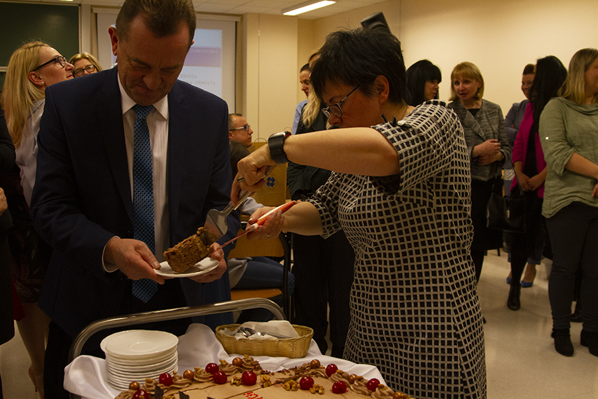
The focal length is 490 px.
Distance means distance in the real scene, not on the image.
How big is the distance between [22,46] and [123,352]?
251 centimetres

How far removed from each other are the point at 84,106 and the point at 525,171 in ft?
11.5

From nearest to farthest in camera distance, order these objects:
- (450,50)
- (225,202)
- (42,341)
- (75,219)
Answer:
1. (75,219)
2. (225,202)
3. (42,341)
4. (450,50)

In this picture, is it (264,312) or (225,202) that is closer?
(225,202)

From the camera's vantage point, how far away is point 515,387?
2.92m

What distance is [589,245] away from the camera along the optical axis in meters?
3.19

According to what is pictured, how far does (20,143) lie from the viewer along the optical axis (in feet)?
8.67

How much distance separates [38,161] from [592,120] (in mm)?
3212

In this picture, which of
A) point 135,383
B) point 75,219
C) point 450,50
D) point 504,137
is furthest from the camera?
point 450,50

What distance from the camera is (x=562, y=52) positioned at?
19.0 feet

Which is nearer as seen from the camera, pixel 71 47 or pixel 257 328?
pixel 257 328

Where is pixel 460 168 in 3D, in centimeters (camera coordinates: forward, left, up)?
(126, -41, 8)

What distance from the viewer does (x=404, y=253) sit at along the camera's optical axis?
1.28 meters

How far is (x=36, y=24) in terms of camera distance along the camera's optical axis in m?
8.52

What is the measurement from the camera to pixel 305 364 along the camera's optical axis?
1.25m

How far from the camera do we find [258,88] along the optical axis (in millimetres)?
9594

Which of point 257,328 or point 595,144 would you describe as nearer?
point 257,328

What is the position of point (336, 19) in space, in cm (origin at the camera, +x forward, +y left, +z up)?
(969, -74, 354)

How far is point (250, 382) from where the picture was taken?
3.77ft

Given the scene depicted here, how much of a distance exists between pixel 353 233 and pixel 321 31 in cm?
943

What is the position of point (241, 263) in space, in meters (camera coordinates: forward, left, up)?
(2.85, 0.33, -0.37)

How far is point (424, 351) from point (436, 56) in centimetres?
714

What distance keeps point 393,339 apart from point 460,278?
244 mm
